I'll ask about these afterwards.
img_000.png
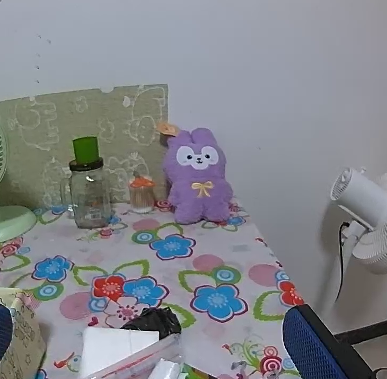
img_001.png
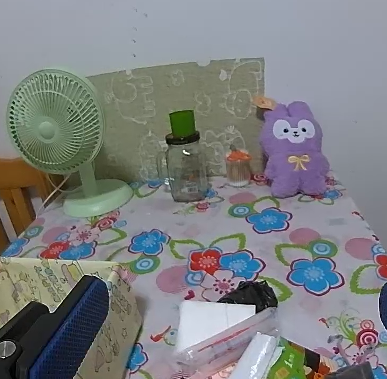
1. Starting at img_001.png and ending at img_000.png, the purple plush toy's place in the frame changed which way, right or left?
Left.
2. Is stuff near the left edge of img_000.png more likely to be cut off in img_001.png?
No.
